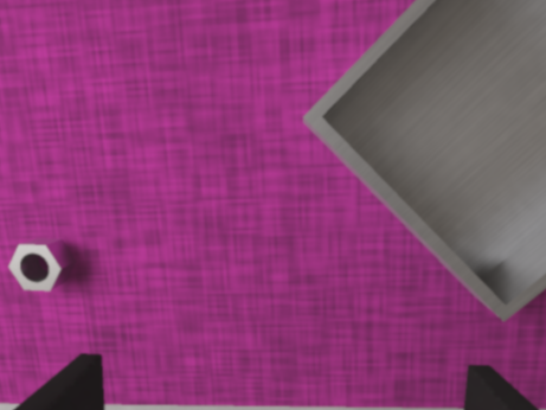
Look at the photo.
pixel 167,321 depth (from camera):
20.6cm
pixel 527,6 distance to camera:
16.1cm
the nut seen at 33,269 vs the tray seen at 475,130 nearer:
the tray
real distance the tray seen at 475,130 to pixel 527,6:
5.9cm
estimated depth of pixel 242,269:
19.7cm
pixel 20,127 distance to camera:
19.5cm
